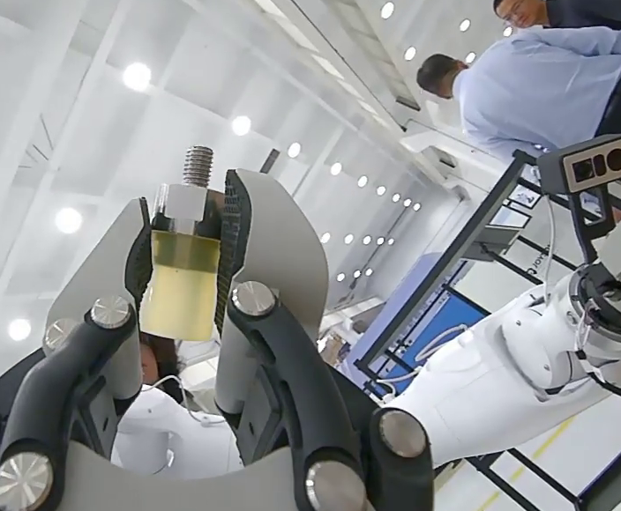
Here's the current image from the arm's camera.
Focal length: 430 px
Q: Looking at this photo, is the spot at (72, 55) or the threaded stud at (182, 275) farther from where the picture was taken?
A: spot at (72, 55)
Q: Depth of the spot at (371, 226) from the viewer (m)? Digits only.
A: 6.71
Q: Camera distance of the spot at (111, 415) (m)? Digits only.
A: 0.08
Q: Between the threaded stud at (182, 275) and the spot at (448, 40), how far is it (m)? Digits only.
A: 6.99
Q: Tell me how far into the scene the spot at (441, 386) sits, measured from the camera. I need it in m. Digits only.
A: 0.54
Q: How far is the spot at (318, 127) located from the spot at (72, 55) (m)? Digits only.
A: 3.57
